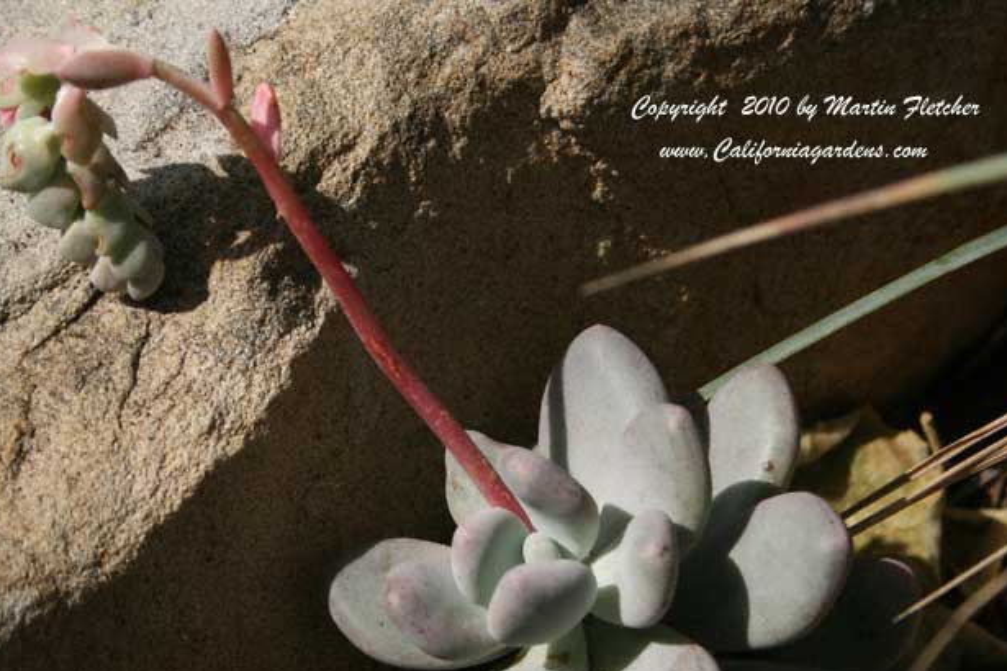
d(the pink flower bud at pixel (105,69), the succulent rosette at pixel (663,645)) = 6.4 inches
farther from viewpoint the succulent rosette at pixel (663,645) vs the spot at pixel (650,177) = the spot at pixel (650,177)
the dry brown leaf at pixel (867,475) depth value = 22.1 inches
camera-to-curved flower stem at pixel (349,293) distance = 16.6 inches
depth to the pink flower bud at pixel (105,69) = 15.9 inches
